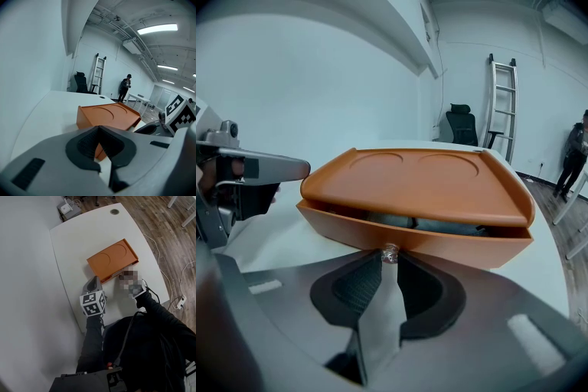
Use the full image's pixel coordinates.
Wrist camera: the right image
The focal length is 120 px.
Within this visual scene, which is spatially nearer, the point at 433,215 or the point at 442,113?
the point at 433,215

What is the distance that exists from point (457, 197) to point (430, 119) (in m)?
1.655

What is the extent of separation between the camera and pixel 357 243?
0.429 ft

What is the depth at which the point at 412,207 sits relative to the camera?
0.103m

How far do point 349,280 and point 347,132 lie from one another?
0.508m

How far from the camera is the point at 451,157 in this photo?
0.517ft

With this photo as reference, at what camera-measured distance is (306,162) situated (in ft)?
0.400

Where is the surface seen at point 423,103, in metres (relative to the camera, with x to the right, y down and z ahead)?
(0.379, -1.130, 1.163)

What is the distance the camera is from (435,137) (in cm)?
177.0

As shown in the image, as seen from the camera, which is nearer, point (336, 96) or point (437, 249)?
point (437, 249)

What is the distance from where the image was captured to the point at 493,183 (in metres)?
0.108

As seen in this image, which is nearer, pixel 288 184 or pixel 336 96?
pixel 288 184

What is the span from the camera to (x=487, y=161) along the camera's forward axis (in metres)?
0.134

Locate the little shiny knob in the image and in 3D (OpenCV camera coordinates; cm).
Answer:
[390,253], at (-0.2, 5.5, 10.5)

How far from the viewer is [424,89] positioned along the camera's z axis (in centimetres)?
107.0

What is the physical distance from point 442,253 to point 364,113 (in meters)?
0.619

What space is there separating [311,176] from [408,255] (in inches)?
5.88

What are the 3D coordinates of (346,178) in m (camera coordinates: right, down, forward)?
(-0.058, -0.022, 0.142)
